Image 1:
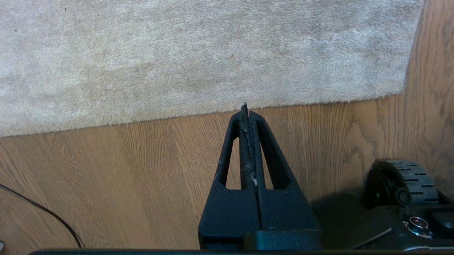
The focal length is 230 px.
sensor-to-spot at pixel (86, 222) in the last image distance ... 64.1 cm
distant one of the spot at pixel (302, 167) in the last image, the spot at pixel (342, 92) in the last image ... The spot at pixel (302, 167) in the last image
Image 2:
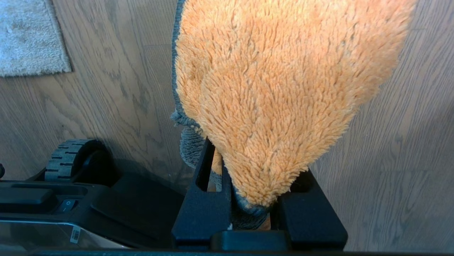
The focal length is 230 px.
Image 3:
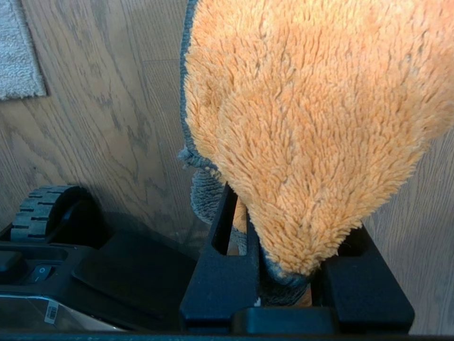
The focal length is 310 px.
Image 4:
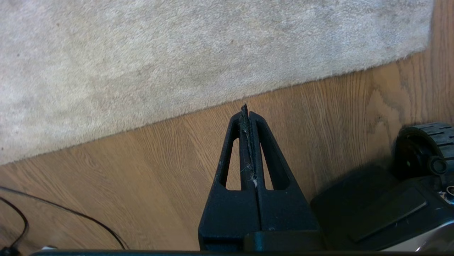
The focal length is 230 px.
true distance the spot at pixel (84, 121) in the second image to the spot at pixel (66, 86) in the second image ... 8.1 cm
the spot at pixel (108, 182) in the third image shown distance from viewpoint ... 54.4 cm
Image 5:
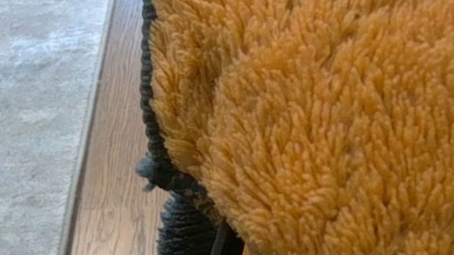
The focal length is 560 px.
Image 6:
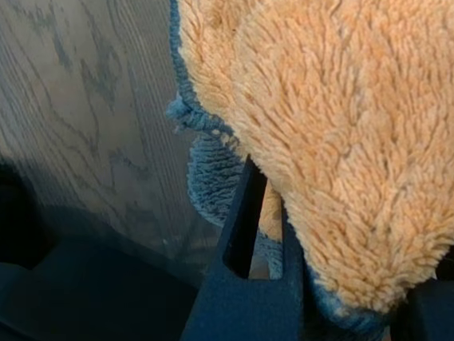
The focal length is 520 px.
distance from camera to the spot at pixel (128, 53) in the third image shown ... 43.6 cm
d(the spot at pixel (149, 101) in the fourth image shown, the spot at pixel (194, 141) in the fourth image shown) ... 13.1 cm
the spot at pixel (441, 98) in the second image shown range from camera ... 43.6 cm
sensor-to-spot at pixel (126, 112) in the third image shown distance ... 47.8 cm
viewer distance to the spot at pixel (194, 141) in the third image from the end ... 52.6 cm
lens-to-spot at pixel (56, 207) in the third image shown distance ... 46.6 cm
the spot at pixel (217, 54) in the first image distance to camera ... 43.8 cm
